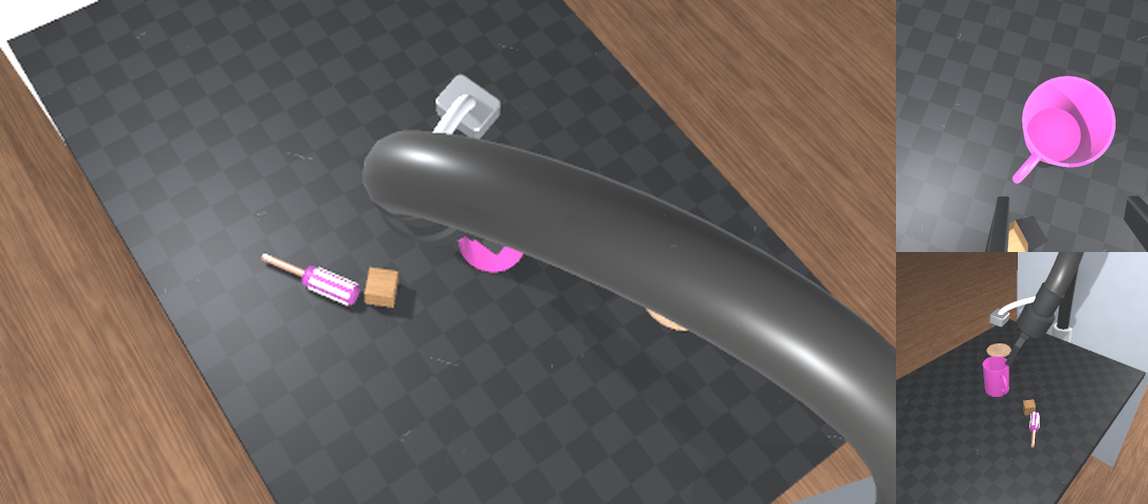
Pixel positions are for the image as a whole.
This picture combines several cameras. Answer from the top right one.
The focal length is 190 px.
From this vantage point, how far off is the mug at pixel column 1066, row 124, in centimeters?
27.4 cm
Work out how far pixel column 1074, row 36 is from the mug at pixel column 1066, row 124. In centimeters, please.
14.1 cm
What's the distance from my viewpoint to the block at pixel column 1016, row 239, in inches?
8.8 in
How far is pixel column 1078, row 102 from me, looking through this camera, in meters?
0.224 m
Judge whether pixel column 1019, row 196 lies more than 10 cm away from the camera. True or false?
true
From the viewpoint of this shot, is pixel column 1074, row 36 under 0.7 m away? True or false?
true
